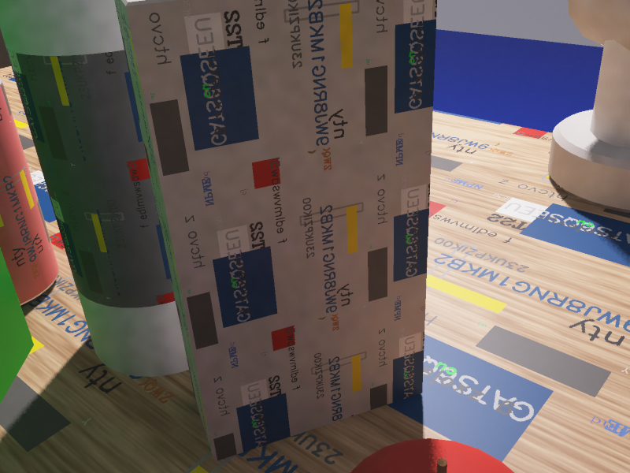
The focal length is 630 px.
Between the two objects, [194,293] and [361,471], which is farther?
[194,293]

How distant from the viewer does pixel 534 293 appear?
0.338m

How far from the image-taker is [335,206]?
0.217 meters

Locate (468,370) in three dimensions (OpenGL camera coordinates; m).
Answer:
(0.070, -0.061, -0.290)

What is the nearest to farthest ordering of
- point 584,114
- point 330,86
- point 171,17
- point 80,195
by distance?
point 171,17, point 330,86, point 80,195, point 584,114

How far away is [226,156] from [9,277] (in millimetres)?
167

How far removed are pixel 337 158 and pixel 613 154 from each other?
26.9 cm

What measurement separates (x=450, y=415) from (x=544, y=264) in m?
0.135

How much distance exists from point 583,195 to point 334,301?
257 millimetres

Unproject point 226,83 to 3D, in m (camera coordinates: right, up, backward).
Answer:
(-0.026, 0.045, -0.184)

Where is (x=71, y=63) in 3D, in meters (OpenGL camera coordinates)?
(-0.087, 0.062, -0.225)

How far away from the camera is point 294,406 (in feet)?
0.831

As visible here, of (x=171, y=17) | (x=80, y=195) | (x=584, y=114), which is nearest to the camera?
(x=171, y=17)

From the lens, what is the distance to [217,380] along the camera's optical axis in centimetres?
23.3

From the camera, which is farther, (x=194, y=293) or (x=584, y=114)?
(x=584, y=114)

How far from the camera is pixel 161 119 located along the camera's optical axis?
182 millimetres

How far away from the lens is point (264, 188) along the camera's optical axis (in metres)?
0.204

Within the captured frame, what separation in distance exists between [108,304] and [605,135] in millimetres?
333

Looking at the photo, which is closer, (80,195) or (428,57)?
(428,57)

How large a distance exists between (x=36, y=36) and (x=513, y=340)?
0.797 ft

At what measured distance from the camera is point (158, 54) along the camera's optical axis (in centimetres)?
17.4

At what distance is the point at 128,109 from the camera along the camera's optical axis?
236mm

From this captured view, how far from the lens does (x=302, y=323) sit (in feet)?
0.772
